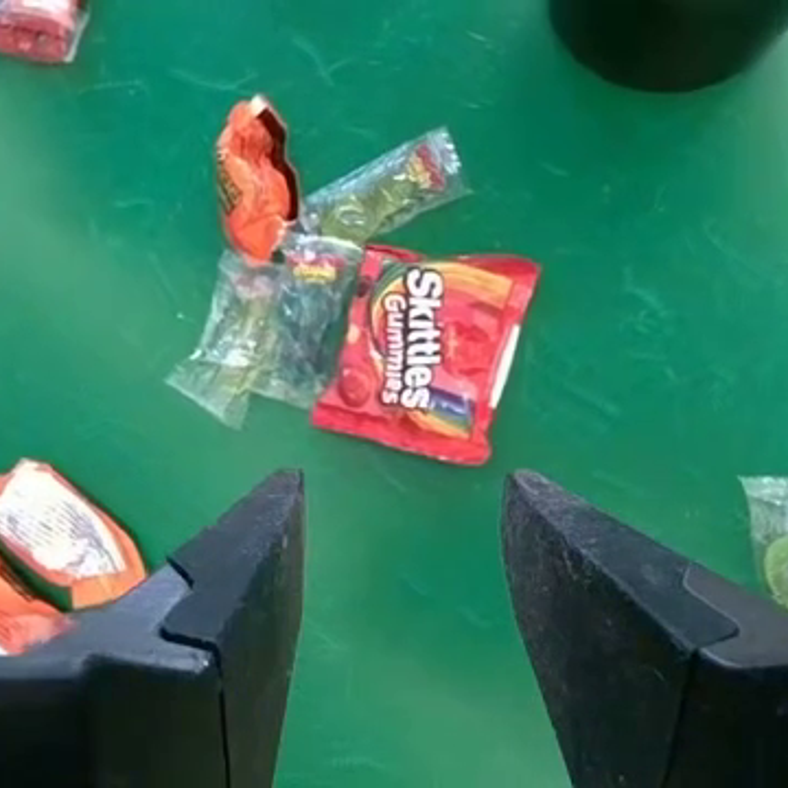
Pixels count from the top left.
Q: Sweeping across the image from its left edge, which of the black cup or the orange packet seen at column 257, row 178 would the gripper draw level with first?
A: the orange packet
Q: Would the black cup have a bigger row number than the orange packet seen at column 257, row 178 in an image array where row 0 is the top?
A: no
Q: Were the orange packet seen at column 257, row 178 swapped with the black cup, would the orange packet seen at column 257, row 178 move toward the right side of the frame?
A: yes
